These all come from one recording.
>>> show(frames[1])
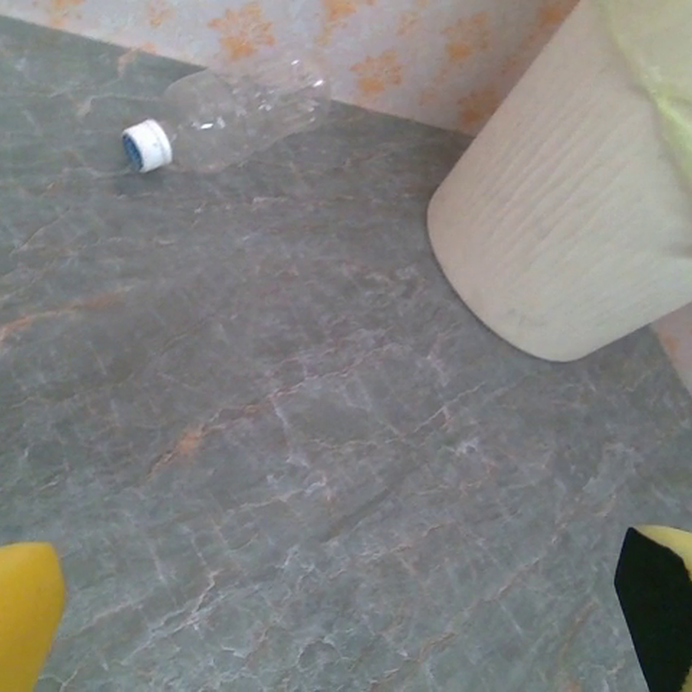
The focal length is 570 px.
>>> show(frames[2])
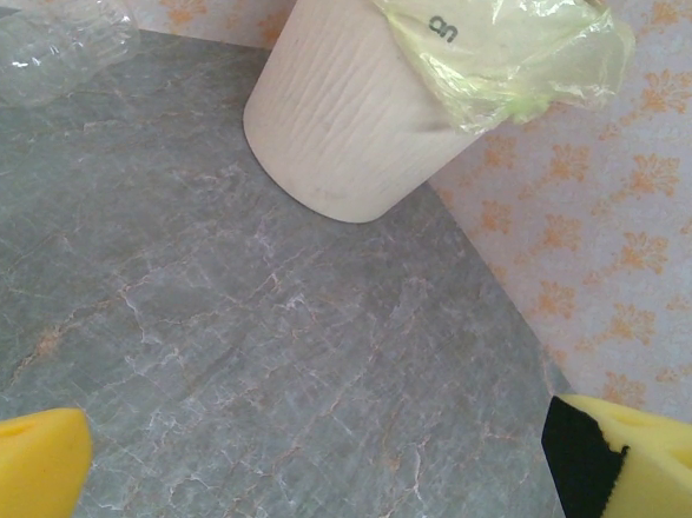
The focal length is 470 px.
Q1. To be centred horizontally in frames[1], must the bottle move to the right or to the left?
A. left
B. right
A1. B

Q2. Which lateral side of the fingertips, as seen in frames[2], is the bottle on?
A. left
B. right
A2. A

